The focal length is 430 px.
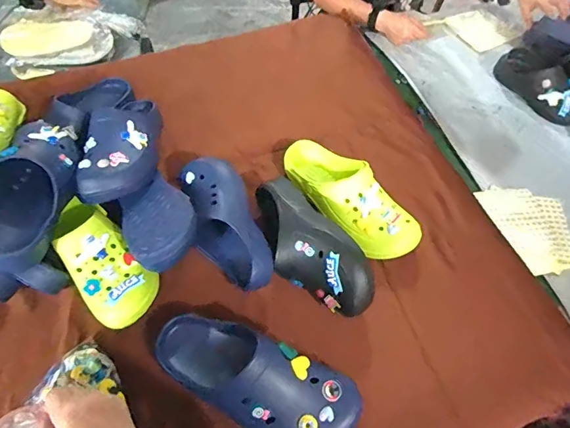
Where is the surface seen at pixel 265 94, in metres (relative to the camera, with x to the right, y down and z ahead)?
(-0.043, -0.265, 0.954)

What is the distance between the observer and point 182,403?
0.641 metres

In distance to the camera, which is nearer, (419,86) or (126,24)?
(419,86)

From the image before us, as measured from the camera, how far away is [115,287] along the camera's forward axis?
0.646 meters

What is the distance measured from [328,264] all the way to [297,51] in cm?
59.7

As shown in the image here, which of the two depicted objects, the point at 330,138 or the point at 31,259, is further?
the point at 330,138

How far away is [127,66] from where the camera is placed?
0.975m

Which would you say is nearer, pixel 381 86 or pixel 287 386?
pixel 287 386

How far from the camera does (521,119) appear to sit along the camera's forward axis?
1116mm

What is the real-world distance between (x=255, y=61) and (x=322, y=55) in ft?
0.546

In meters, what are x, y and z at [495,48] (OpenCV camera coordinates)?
(0.621, -0.489, 1.271)

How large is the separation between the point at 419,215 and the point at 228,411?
0.513 m

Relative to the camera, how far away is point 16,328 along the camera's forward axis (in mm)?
680

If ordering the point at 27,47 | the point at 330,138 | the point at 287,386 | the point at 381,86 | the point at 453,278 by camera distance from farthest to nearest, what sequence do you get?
the point at 27,47
the point at 381,86
the point at 330,138
the point at 453,278
the point at 287,386

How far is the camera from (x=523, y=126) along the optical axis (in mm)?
1099

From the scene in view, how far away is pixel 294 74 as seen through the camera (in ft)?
3.238

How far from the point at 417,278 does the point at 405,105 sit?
1.469 feet

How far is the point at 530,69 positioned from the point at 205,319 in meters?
1.055

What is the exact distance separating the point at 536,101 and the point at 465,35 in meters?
0.323

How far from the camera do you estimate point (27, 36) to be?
1.340 meters

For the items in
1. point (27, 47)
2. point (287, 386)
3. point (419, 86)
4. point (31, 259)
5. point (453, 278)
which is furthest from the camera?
point (27, 47)

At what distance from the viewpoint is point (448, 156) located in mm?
999

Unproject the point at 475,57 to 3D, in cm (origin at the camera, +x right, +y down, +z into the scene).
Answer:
(55.0, -45.3, 124.6)
